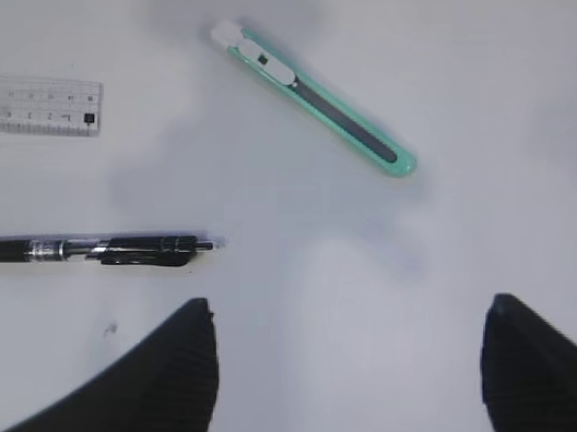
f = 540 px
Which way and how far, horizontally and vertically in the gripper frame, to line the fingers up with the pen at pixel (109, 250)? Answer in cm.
left 11.9 centimetres and down 6.5 centimetres
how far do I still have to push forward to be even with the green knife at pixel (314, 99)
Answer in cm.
18.1 centimetres
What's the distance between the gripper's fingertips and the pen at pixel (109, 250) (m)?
0.199 metres
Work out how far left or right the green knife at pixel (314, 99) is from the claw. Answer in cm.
left 1.4 centimetres
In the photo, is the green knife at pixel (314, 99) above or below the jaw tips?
above
